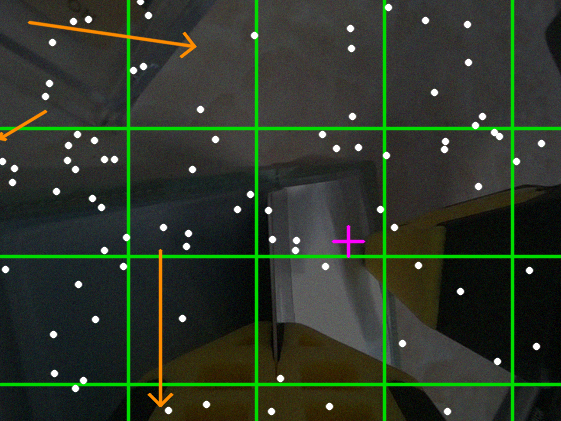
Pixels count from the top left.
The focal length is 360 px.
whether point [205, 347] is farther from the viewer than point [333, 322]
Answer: no
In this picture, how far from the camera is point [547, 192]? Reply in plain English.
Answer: 112 millimeters, roughly.
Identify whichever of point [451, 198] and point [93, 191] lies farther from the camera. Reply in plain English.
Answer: I'd go with point [451, 198].
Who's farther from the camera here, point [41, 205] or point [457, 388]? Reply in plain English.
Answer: My answer is point [457, 388].
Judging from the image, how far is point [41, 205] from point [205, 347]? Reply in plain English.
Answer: It comes to 50 millimeters.
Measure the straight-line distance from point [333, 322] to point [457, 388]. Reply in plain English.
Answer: About 132 millimeters, straight-line.
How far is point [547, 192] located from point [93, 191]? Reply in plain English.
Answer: Close to 134 millimeters.
